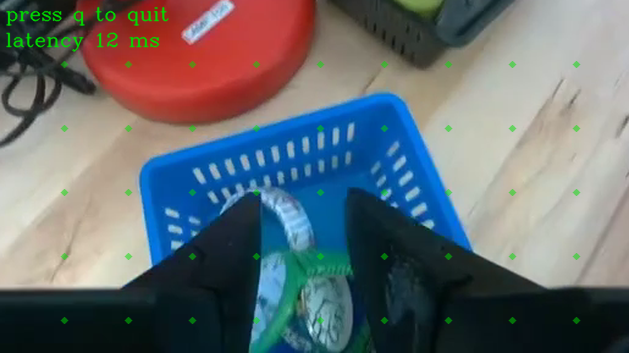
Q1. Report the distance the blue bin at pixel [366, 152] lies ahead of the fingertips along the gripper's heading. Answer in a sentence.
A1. The approach depth from the fingertips to the blue bin at pixel [366, 152] is about 83 mm.

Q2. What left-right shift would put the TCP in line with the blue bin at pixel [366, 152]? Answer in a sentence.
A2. The lateral shift required before the jaws line up with the blue bin at pixel [366, 152] is 36 mm right.

